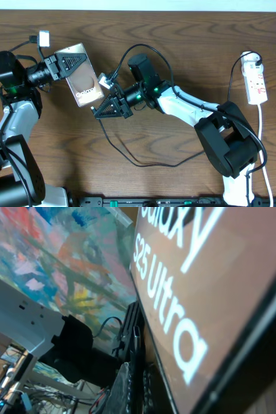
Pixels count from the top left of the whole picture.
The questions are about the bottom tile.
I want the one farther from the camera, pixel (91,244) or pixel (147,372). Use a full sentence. Comparing how far pixel (91,244) and pixel (147,372) are from the camera, the farther is pixel (91,244).
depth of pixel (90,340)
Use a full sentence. The range from the camera to pixel (90,340) is 320 mm.
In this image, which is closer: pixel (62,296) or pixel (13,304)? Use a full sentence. When pixel (62,296) and pixel (13,304) are compared by distance to the camera, the closer is pixel (13,304).
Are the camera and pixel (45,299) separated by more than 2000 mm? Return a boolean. False
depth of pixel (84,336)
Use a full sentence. The distance from the camera to pixel (84,336) comes out to 315 mm.
